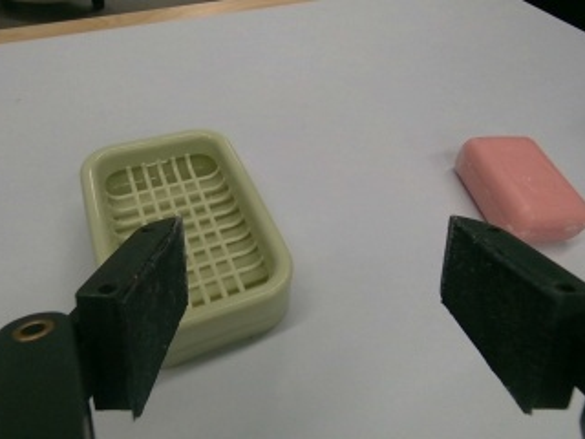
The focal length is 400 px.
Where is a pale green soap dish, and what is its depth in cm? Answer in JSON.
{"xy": [170, 176], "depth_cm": 24.0}
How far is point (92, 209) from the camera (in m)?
0.196
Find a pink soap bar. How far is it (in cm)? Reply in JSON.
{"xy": [529, 200], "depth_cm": 23.4}
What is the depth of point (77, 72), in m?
0.323
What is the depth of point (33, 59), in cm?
33.0
